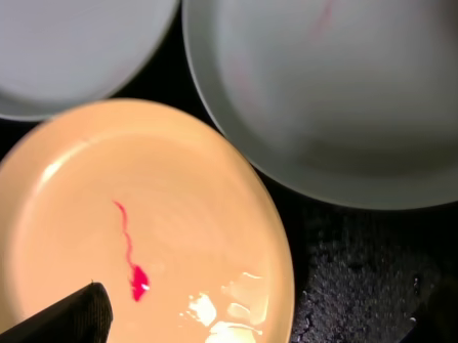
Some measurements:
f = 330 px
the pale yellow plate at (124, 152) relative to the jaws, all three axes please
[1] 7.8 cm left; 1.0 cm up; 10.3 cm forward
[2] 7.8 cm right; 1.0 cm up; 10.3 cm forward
1
